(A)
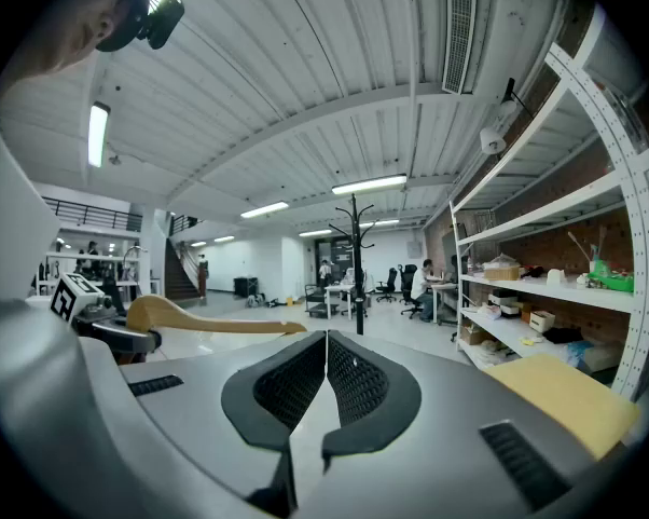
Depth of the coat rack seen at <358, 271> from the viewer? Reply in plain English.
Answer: 112 centimeters.
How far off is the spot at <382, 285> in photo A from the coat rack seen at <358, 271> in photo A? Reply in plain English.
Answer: Around 502 centimeters.
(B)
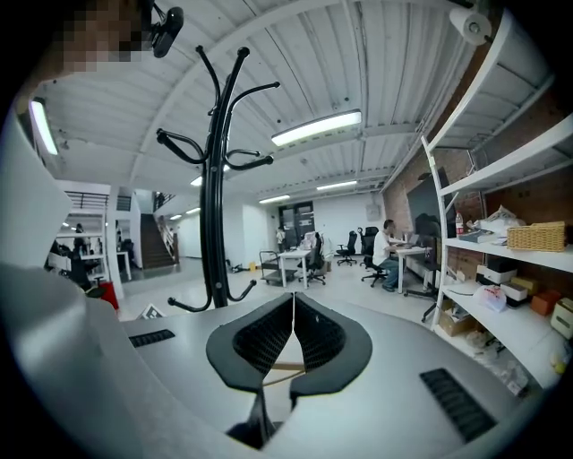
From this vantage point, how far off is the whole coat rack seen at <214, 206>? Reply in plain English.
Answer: 26 centimeters from the camera.
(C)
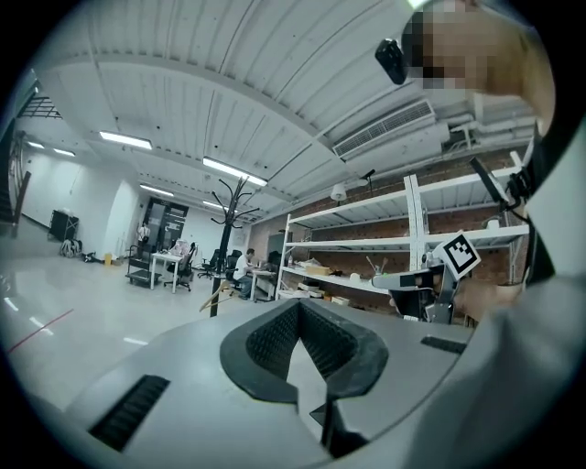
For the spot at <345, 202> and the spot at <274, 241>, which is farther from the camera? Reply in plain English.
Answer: The more distant is the spot at <274, 241>.
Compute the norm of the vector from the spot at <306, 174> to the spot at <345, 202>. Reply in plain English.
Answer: roughly 100 centimeters
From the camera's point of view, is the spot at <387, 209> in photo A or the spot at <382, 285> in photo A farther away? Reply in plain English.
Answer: The spot at <382, 285> in photo A, I'd say.
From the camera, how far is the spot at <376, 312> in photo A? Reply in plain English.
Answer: It's roughly 407 centimeters from the lens.
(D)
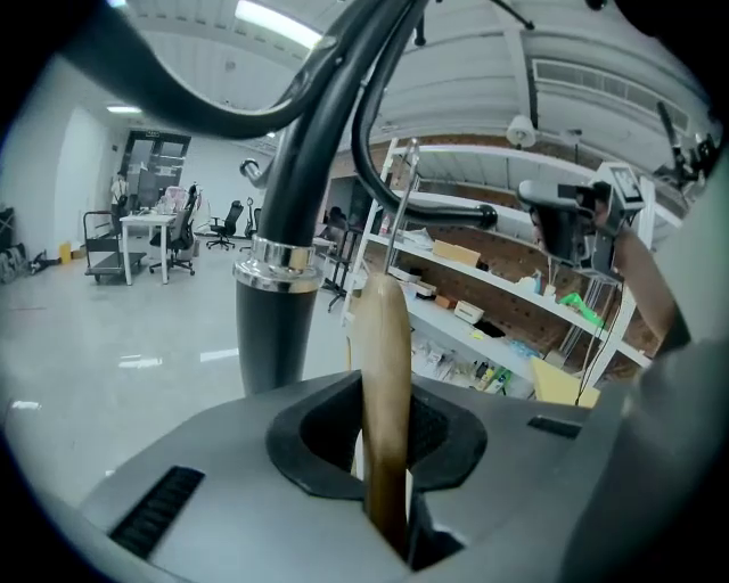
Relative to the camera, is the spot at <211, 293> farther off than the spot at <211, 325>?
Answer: yes
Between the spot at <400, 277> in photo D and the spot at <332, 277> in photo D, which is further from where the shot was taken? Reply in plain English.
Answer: The spot at <332, 277> in photo D is further away.
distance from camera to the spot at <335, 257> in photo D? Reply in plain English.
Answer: Close to 225 centimeters.
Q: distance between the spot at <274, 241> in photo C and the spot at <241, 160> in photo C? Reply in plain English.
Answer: About 196 centimeters, straight-line.
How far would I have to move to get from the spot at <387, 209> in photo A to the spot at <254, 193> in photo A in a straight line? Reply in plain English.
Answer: About 376 centimeters, straight-line.
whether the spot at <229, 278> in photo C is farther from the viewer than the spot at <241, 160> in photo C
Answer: yes
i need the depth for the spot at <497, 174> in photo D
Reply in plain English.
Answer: Estimated at 106 centimeters.
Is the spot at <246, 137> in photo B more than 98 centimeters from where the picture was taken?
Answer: yes
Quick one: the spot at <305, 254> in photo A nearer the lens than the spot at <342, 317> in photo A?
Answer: no
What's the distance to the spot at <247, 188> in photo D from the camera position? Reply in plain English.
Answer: I'd estimate 357 centimeters.
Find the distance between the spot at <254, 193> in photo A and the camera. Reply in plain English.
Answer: That's 323 centimeters.
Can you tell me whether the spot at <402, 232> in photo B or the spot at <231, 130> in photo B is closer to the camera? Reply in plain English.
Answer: The spot at <231, 130> in photo B.
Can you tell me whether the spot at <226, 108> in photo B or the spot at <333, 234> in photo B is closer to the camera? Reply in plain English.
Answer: I'd say the spot at <226, 108> in photo B.
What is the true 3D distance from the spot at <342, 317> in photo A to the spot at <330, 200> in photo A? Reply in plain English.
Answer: Close to 276 centimeters.
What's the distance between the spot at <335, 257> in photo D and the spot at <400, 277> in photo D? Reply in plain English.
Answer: Roughly 98 centimeters.
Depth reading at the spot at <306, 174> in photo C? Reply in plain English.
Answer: It's about 269 centimeters away.
